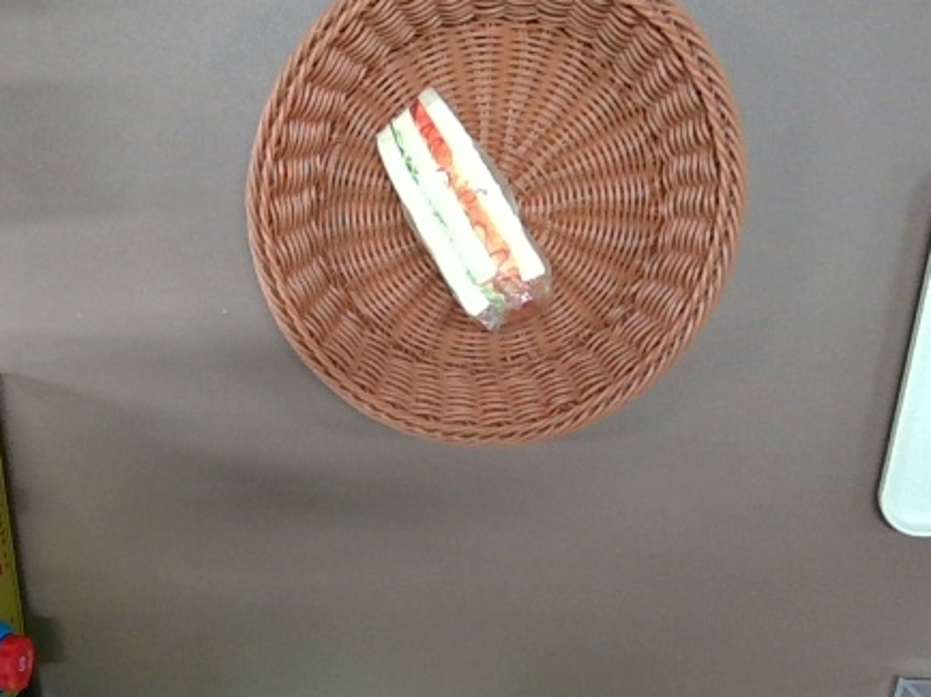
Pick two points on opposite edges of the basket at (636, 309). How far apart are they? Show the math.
Real span ≈ 28.9 cm
Opposite edges: (248, 214), (743, 162)
Apparent span = sqrt((743 - 248)^2 + (214 - 162)^2) = 498 px
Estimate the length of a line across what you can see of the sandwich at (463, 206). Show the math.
Real span ≈ 5.1 cm
Opposite edges: (416, 234), (498, 186)
Apparent span = sqrt((498 - 416)^2 + (234 - 186)^2) = 95 px
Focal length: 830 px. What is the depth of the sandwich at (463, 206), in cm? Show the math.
Depth = focal length * real span / apparent span = 830 * 5.1 / 95 = 44.6 cm
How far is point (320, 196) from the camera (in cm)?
53.5
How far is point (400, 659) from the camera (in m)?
0.670
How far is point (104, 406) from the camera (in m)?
0.608
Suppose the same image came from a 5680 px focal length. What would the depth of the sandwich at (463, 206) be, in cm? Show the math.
Depth = focal length * real span / apparent span = 5680 * 5.1 / 95 = 304.9 cm
